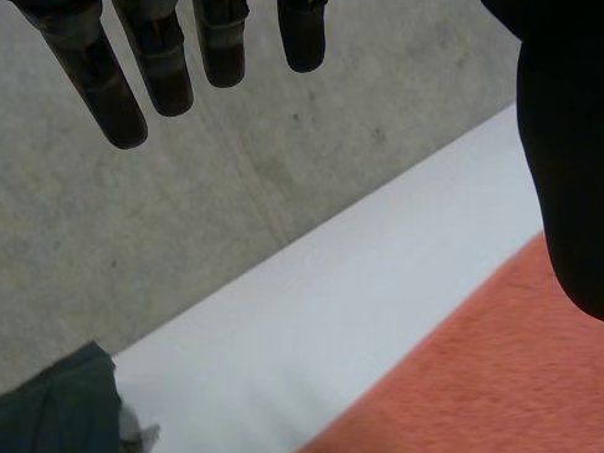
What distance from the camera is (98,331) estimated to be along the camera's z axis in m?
0.602

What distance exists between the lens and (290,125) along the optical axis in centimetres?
69.2

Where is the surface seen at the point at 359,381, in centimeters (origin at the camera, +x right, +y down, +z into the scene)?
(3.8, 10.3, 31.7)

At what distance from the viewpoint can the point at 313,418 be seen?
30.4 centimetres

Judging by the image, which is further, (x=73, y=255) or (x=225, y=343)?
(x=73, y=255)

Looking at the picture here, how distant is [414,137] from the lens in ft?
2.560

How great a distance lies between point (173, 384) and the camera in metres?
0.449

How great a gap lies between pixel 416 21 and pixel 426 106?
0.421 feet

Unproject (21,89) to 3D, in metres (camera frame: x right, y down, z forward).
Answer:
(-0.310, -0.151, 0.557)

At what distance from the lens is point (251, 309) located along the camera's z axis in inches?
20.90

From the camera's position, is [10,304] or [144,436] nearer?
[144,436]

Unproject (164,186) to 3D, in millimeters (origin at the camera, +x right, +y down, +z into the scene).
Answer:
(-173, -50, 626)

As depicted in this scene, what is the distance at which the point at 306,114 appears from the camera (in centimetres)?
70.1

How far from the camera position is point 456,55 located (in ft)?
2.638

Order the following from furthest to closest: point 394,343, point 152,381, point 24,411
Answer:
1. point 152,381
2. point 394,343
3. point 24,411

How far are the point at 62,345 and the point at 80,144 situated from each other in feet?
0.792

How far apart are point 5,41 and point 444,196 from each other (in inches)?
20.33

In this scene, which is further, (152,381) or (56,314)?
(56,314)

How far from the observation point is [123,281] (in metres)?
0.611

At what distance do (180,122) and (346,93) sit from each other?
0.805 feet

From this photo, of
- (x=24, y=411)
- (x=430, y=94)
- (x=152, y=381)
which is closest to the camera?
(x=24, y=411)

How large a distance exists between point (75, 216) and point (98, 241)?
0.039 metres

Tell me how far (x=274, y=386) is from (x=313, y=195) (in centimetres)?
39.1
